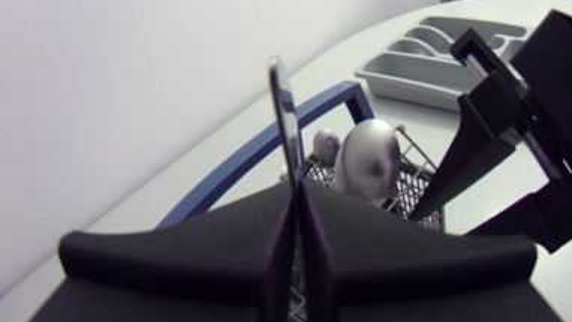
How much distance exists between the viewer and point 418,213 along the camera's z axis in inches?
7.26

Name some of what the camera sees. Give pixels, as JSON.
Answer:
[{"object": "handle", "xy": [279, 122]}]

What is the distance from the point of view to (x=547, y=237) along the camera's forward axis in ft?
0.37

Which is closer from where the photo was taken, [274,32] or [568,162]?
[568,162]

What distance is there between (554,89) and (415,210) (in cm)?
11.8

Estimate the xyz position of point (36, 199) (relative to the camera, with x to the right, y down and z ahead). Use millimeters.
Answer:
(-507, 107, 560)

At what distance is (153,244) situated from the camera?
0.05m

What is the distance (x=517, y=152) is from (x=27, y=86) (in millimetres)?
814

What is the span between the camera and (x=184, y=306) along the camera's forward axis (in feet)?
0.14

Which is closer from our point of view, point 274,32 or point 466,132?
point 466,132

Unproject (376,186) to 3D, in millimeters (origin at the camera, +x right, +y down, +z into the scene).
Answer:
(54, 17, 201)

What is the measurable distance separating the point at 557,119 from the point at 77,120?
2.315 ft

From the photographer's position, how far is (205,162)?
26.26 inches

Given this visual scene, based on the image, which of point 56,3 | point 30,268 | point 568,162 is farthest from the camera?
point 30,268

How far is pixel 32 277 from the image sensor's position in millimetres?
551

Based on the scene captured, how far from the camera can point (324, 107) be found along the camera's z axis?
0.24 metres

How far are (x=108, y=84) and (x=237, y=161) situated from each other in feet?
1.71

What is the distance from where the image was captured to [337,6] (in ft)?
2.96
